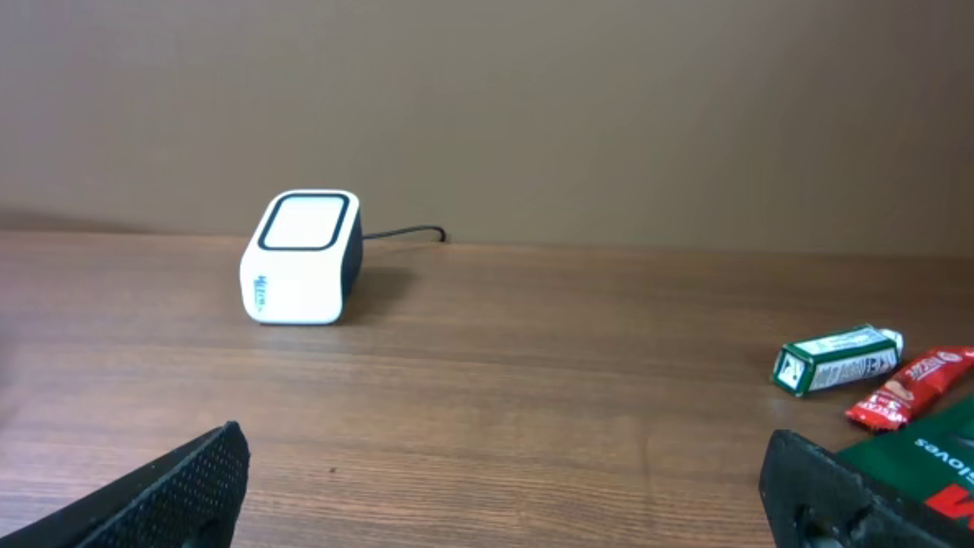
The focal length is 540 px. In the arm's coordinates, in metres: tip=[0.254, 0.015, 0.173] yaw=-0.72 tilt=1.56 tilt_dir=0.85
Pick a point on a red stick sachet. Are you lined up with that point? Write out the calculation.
Red stick sachet: pixel (925, 377)
Where the gripper would land if lowered vertically: below the image
Offset right in the image ≈ 0.309 m
Offset up in the image ≈ 0.246 m
Image right, in the arm's axes = (cos(yaw), sin(yaw)) = (cos(-0.72), sin(-0.72)) = (0.752, -0.659)
Image up, in the arm's axes = (-sin(yaw), cos(yaw)) = (0.659, 0.752)
Move = offset right × image right + offset up × image up = 0.309 × (0.752, -0.659) + 0.246 × (0.659, 0.752) = (0.394, -0.019) m
New position = tip + move = (0.254, 0.015) + (0.394, -0.019) = (0.648, -0.004) m
Distance to move = √(0.394² + (-0.019)²) = 0.394 m
Lined up (within 0.02 m)? 0.394 ≥ 0.02, so no
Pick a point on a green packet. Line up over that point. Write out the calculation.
Green packet: pixel (925, 458)
Where the gripper would land if lowered vertically: below the image
Offset right in the image ≈ 0.257 m
Offset up in the image ≈ 0.171 m
Image right, in the arm's axes = (cos(yaw), sin(yaw)) = (cos(-0.72), sin(-0.72)) = (0.752, -0.659)
Image up, in the arm's axes = (-sin(yaw), cos(yaw)) = (0.659, 0.752)
Move = offset right × image right + offset up × image up = 0.257 × (0.752, -0.659) + 0.171 × (0.659, 0.752) = (0.306, -0.041) m
New position = tip + move = (0.254, 0.015) + (0.306, -0.041) = (0.560, -0.026) m
Distance to move = √(0.306² + (-0.041)²) = 0.309 m
Already lined up (within 0.02 m)? 0.309 ≥ 0.02, so no
